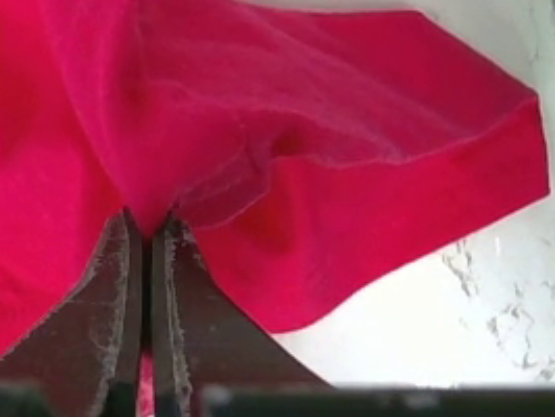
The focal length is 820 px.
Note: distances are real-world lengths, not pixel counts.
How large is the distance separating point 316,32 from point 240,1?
0.032 m

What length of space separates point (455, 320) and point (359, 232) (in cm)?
5.0

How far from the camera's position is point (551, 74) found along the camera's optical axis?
276mm

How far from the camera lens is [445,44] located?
0.263 m

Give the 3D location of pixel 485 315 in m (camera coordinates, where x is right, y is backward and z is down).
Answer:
(0.068, -0.287, 0.035)

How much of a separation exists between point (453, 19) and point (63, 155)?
13.4 cm

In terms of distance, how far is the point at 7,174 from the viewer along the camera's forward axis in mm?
248

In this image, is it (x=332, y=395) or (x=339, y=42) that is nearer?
(x=332, y=395)

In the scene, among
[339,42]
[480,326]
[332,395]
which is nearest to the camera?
[332,395]

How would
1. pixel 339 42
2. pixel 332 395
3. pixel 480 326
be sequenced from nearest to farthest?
pixel 332 395 → pixel 339 42 → pixel 480 326

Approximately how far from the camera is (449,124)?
25.7 cm

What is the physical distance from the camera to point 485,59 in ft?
0.871

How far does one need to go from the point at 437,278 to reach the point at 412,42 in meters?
0.079

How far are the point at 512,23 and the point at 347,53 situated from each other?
0.059m

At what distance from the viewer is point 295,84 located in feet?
0.743

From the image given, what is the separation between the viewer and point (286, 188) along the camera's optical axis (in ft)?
0.808

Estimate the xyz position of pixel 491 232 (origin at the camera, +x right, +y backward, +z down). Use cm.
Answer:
(6.9, -28.3, 0.7)

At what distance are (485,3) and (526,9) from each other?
0.013m

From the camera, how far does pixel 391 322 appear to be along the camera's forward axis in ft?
0.940

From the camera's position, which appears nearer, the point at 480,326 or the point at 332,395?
the point at 332,395

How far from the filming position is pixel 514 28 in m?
0.273

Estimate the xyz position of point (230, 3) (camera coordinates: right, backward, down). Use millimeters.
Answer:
(-14, -240, -62)
